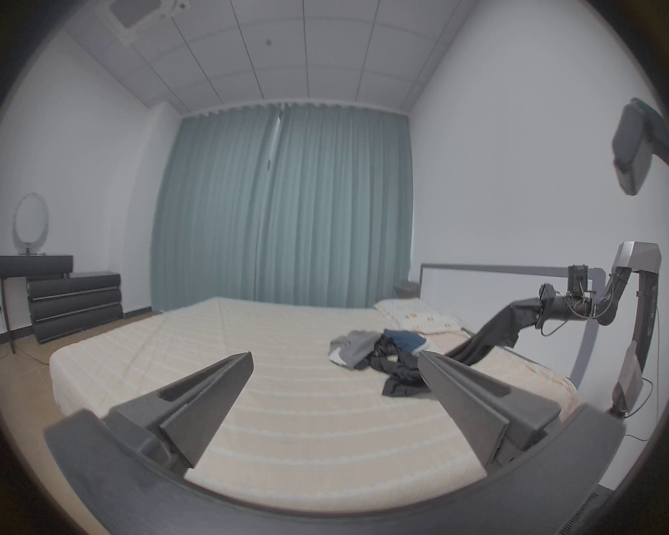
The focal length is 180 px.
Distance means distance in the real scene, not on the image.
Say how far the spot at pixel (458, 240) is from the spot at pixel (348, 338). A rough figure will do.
about 109 centimeters
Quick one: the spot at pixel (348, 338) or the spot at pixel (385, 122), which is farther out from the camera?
the spot at pixel (385, 122)
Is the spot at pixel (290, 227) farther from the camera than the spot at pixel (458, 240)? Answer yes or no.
yes
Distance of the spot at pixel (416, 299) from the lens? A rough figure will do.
about 160 centimeters
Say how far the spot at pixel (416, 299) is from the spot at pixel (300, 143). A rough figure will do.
about 213 centimeters
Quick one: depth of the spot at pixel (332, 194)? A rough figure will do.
about 189 centimeters
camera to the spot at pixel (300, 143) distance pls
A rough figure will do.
about 185 centimeters
